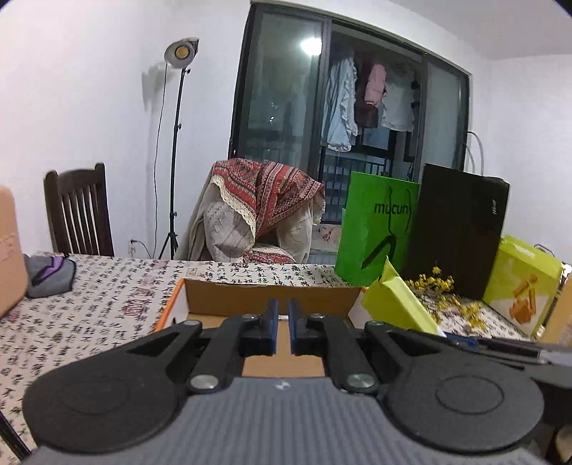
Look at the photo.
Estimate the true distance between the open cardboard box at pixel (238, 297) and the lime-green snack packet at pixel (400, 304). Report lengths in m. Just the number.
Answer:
0.311
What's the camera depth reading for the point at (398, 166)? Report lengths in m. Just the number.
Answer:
3.499
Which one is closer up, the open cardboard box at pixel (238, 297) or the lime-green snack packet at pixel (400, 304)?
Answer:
lime-green snack packet
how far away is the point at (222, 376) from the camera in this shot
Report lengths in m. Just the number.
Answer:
0.061
